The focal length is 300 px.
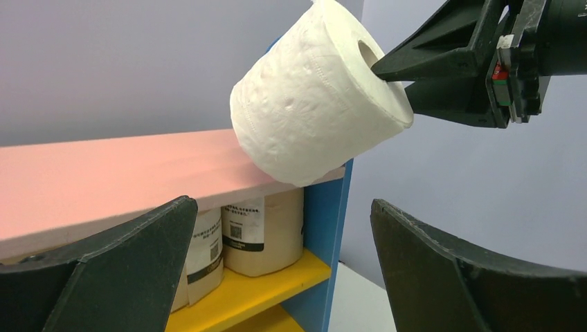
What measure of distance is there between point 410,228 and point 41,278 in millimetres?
99

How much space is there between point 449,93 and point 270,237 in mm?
214

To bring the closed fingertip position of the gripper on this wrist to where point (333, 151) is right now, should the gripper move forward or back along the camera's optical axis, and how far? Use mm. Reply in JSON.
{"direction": "forward", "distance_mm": 67}

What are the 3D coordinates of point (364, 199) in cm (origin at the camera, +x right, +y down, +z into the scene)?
(18.7, 7.6, 77.0)

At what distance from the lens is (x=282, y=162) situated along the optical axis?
9.03 inches

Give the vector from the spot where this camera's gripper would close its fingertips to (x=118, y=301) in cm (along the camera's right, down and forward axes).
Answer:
(-4.5, 2.1, -6.4)

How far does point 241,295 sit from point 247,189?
13.0cm

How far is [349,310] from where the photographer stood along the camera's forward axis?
2.148 ft

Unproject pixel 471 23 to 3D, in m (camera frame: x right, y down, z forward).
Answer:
(0.108, -0.088, 0.178)

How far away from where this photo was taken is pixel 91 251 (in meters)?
0.079

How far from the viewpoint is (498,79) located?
0.174 m

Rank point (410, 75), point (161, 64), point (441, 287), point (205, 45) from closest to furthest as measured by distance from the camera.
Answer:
point (441, 287), point (410, 75), point (161, 64), point (205, 45)

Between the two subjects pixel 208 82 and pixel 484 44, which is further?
pixel 208 82

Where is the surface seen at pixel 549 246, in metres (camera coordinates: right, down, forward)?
(0.447, 0.133, 0.514)

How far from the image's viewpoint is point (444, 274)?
7.7 centimetres

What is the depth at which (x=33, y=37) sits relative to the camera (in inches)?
12.91

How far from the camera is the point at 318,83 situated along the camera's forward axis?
18.6 cm

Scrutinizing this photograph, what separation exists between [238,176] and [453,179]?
1.658ft

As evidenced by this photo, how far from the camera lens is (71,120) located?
14.69 inches

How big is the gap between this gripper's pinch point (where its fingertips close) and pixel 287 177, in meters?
0.091

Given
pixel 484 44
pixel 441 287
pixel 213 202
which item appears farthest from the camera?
pixel 213 202

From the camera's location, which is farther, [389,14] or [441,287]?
[389,14]

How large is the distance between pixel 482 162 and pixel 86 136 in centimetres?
65.6

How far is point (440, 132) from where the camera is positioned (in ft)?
1.989

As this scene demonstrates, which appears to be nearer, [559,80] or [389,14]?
[559,80]

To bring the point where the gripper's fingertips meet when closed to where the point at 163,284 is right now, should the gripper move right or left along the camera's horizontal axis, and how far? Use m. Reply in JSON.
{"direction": "left", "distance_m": 0.044}
